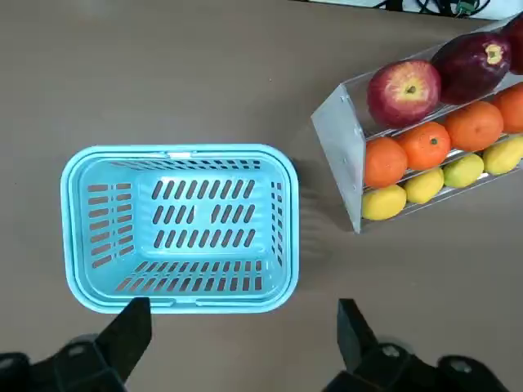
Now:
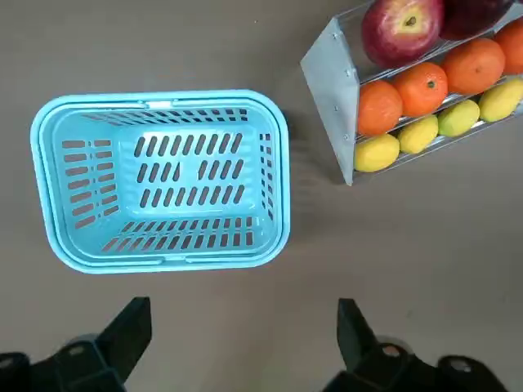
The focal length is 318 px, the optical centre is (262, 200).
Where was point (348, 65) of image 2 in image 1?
[355, 125]
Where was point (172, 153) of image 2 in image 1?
[188, 197]
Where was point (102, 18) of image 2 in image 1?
[133, 75]
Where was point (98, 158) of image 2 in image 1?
[118, 200]
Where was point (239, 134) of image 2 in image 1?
[252, 180]
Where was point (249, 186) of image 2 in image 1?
[260, 230]
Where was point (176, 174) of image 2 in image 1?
[190, 217]
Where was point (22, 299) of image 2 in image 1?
[32, 335]
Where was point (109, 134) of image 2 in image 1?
[129, 178]
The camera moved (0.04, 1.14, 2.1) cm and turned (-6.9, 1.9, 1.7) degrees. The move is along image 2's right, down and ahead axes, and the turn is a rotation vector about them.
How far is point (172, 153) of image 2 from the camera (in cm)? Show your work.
In image 1: (188, 197)
Lens distortion: small
Corrected for the turn = (188, 197) rotated by (6.9, -1.9, -1.7) degrees = (176, 161)
Disparity in y = 161 - 153 = 8 px, too small to triangulate
Estimated depth ≈ 57.7 cm
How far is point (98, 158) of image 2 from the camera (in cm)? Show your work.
In image 1: (118, 200)
Lens distortion: small
Corrected for the turn = (118, 200) rotated by (6.9, -1.9, -1.7) degrees = (104, 166)
Disparity in y = 166 - 158 = 8 px, too small to triangulate
Estimated depth ≈ 51.1 cm
